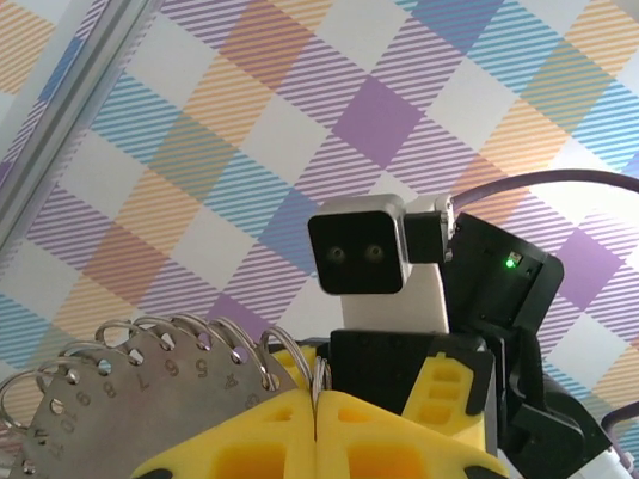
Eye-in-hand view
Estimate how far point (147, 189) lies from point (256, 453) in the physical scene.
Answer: 60.3 centimeters.
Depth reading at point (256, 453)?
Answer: 7.1 centimeters.
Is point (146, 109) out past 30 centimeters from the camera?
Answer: Yes.
